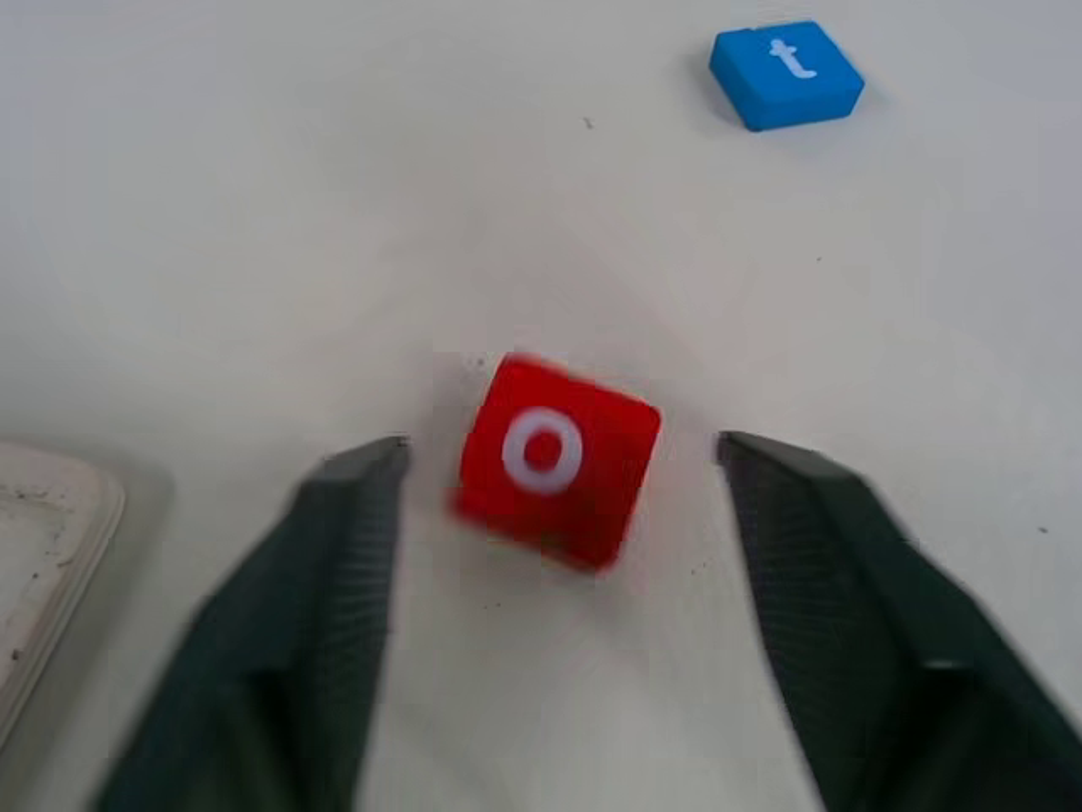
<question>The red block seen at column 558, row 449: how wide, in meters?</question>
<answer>About 0.031 m</answer>
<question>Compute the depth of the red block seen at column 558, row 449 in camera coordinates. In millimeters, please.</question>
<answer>About 117 mm</answer>
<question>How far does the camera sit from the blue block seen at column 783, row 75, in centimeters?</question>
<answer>About 17.8 cm</answer>
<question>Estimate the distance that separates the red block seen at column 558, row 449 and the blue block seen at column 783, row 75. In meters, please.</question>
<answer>About 0.130 m</answer>
